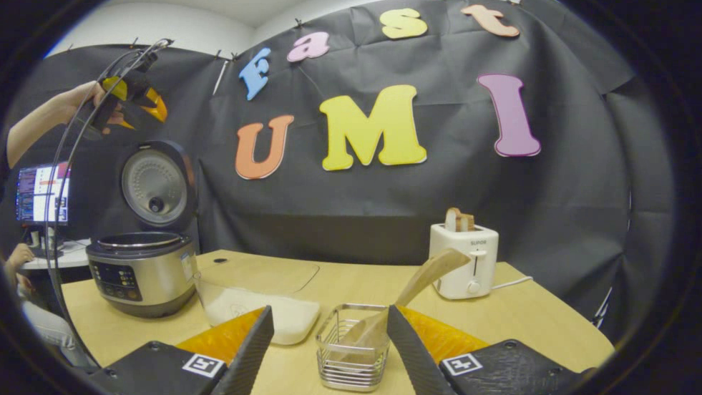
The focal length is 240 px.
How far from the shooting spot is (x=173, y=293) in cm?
31.5

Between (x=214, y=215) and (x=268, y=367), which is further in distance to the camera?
(x=214, y=215)

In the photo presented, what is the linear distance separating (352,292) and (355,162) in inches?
18.12

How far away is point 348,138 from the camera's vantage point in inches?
30.85

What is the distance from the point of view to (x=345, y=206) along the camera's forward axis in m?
0.772

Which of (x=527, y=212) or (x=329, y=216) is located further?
(x=329, y=216)

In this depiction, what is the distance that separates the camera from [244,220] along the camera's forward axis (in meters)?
0.949

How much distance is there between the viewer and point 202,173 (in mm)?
1106

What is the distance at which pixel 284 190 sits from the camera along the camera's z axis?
876mm

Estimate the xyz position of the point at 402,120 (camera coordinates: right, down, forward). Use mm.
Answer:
(166, -279, 702)

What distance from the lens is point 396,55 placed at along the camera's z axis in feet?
2.384

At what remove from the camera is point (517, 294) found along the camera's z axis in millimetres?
397

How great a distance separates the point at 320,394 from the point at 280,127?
39.50 inches

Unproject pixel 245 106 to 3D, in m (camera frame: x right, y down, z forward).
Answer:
(-0.528, -0.559, 1.065)

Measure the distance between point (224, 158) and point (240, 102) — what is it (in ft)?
1.225

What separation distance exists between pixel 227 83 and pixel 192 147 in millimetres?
517

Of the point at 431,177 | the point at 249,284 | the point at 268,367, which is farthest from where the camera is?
the point at 431,177
